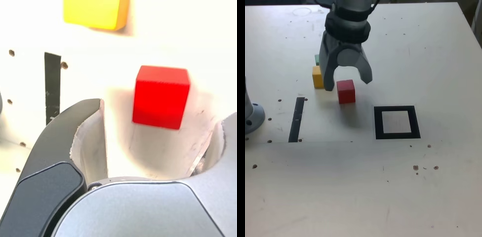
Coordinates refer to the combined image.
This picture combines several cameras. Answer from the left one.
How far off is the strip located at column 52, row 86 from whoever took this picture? 8.5 inches.
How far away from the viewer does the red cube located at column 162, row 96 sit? 6.0 inches.
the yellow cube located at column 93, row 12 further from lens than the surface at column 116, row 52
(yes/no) No.
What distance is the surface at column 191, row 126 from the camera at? 8.0 inches.
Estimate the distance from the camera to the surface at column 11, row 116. 9.9 inches.
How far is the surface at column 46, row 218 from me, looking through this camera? 2.2 inches.
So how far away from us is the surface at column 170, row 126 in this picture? 6.4 inches.
